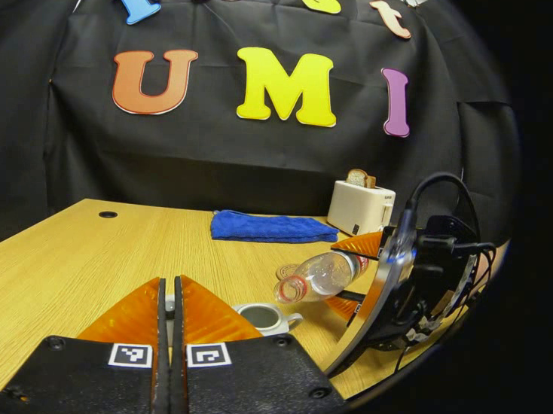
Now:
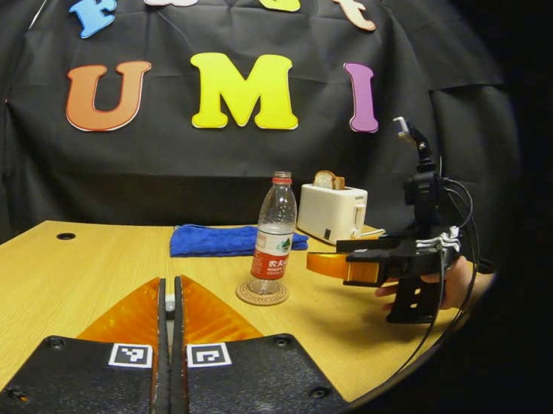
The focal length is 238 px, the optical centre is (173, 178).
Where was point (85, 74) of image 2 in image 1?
[132, 58]
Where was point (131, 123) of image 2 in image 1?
[177, 109]
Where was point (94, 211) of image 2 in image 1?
[136, 192]
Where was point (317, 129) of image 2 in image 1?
[353, 129]
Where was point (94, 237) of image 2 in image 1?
[136, 217]
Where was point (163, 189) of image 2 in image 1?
[205, 175]
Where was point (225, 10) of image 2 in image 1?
[270, 8]
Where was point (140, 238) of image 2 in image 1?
[181, 220]
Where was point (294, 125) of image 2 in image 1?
[332, 123]
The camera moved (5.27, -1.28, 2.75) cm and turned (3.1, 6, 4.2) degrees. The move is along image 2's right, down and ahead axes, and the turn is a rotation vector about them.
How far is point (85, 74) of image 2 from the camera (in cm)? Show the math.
Same point in image 1: (132, 58)
Lens distortion: too large to triangulate
Depth ≈ 76.2 cm
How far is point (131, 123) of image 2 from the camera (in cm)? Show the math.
Same point in image 1: (177, 109)
Lens distortion: too large to triangulate
Depth ≈ 73.5 cm
